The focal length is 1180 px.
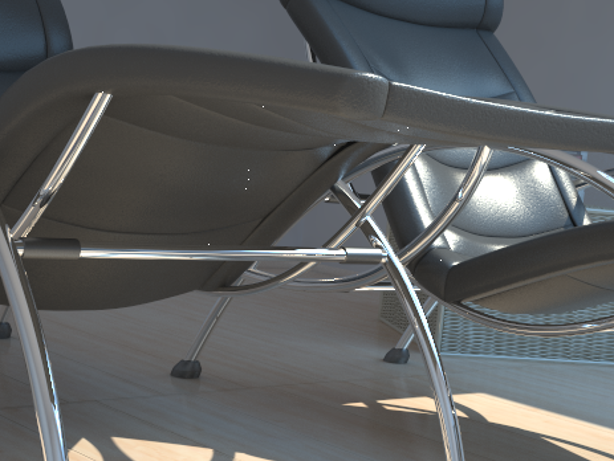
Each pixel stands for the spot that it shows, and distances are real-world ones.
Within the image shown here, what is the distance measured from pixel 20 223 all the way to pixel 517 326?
100cm

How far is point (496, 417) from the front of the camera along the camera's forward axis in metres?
2.84

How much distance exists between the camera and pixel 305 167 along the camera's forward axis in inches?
83.7

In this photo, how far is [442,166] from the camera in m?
2.73

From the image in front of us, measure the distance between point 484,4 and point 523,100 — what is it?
305 millimetres

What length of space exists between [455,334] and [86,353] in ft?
3.84

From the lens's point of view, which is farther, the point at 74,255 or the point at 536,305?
the point at 536,305

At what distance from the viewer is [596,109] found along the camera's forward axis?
186 inches

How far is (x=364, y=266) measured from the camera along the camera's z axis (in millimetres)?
5705

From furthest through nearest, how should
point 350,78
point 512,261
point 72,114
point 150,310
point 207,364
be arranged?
point 150,310
point 207,364
point 512,261
point 72,114
point 350,78

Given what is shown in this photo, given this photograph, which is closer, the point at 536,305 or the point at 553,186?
the point at 536,305

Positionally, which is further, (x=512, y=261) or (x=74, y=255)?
(x=512, y=261)

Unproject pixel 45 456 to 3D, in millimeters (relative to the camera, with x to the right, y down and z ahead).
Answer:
(-337, 292, 1546)

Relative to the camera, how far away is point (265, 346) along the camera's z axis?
3.57m

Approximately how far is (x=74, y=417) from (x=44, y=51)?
3.21 ft

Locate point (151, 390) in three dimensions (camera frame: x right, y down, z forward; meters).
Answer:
(-0.36, 0.38, 2.81)

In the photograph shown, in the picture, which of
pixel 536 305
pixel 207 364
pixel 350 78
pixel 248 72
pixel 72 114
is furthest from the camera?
pixel 207 364

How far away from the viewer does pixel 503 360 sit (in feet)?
12.2

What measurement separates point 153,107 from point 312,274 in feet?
13.5

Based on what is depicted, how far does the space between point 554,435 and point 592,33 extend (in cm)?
247

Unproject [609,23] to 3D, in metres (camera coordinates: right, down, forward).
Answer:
(1.22, -0.84, 4.68)

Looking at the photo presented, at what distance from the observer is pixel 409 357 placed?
3493 millimetres

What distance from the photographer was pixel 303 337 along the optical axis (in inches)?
150
